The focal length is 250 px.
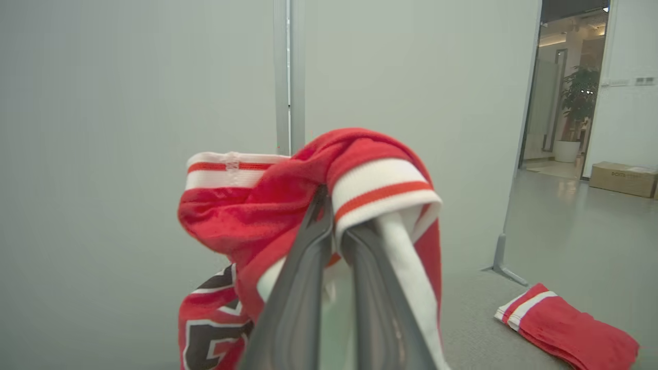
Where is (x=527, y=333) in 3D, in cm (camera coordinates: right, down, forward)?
(33.9, 27.3, 40.9)

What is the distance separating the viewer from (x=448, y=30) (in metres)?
0.696

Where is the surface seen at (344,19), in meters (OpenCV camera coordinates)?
(0.037, -0.387, 0.617)

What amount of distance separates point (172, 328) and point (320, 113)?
2.186ft

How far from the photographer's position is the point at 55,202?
46.4cm

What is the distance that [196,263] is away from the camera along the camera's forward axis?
1.980 feet

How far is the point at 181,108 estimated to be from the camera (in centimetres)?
53.9

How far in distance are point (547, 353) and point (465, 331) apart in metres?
0.126

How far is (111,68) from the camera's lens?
0.468 metres

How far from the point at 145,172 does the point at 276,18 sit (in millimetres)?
458

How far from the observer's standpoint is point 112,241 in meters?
0.519

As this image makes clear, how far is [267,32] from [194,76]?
0.652 feet

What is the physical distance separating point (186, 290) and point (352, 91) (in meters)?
0.665

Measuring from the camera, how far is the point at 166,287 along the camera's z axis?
0.582 meters

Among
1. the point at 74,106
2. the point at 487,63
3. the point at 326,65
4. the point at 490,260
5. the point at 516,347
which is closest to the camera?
the point at 516,347

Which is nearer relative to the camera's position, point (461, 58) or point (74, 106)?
point (74, 106)

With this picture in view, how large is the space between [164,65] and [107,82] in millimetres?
109

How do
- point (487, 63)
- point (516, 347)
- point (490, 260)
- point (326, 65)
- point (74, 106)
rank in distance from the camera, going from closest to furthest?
point (516, 347)
point (74, 106)
point (326, 65)
point (487, 63)
point (490, 260)

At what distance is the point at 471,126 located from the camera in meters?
0.792

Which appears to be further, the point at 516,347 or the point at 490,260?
the point at 490,260

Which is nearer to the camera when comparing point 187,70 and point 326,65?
point 187,70

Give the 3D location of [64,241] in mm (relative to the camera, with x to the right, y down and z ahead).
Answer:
(-538, 136, 480)

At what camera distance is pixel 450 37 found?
0.702 meters
